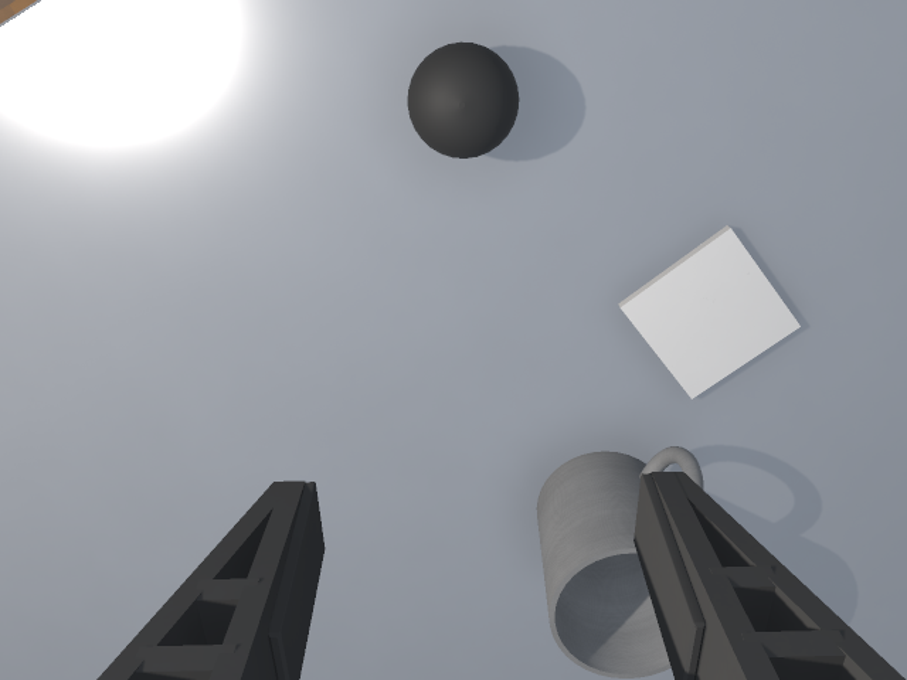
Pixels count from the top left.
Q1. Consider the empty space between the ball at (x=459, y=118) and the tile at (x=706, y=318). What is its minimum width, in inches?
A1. 5 inches.

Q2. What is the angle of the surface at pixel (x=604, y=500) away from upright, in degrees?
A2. 0°.

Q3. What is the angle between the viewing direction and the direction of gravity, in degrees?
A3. 21°.

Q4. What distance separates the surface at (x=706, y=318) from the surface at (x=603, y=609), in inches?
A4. 7 inches.

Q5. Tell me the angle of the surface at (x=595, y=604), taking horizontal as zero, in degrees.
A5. 90°.

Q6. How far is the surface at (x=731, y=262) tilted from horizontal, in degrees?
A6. 0°.

